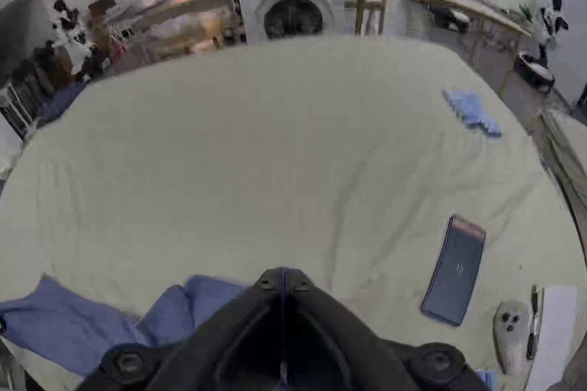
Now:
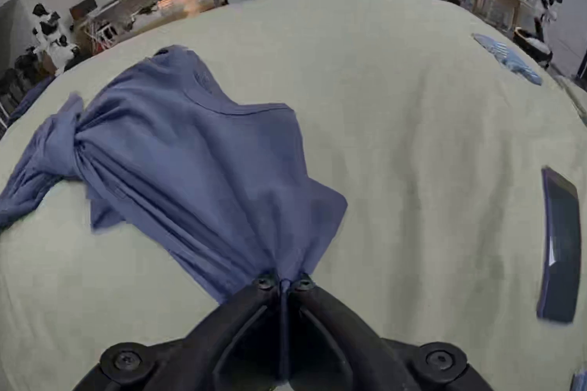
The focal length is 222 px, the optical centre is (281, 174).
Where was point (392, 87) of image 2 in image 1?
[348, 157]
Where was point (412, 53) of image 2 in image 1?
[375, 123]
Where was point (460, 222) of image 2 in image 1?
[364, 243]
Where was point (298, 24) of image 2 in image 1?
[299, 88]
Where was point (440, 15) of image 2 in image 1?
[422, 68]
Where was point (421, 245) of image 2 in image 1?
[338, 251]
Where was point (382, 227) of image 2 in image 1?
[320, 241]
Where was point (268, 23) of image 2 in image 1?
[277, 82]
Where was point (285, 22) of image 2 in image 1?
[290, 83]
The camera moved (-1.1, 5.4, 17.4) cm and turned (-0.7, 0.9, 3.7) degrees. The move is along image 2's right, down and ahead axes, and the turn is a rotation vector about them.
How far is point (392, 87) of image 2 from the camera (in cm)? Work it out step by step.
In image 1: (348, 157)
Lens distortion: too large to triangulate
Depth by eye ≈ 21.5 cm
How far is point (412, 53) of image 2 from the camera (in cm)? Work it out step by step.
In image 1: (375, 123)
Lens distortion: too large to triangulate
Depth by eye ≈ 25.9 cm
